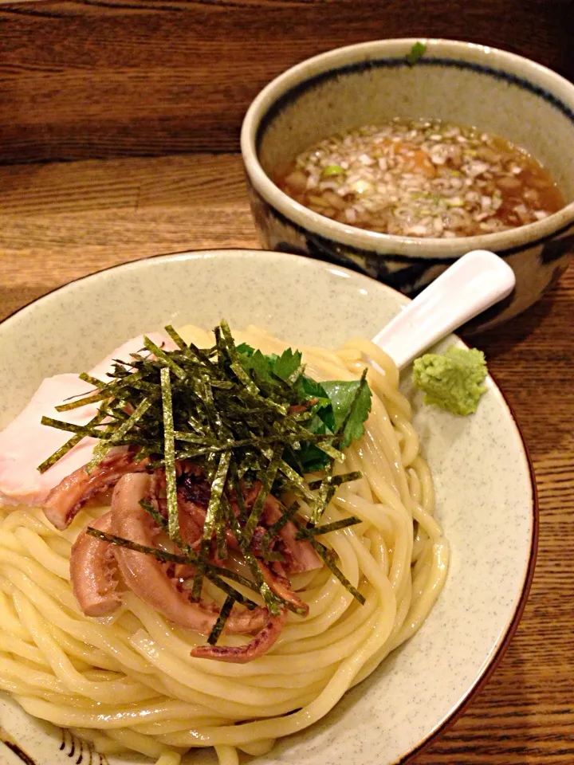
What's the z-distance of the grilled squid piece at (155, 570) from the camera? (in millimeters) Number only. 323
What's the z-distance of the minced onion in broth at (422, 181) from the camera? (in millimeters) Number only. 499
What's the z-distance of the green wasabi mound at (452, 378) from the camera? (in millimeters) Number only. 376
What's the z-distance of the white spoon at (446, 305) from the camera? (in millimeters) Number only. 397
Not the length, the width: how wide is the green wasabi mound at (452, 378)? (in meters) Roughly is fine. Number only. 0.03
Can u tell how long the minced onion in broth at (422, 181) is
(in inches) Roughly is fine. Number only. 5
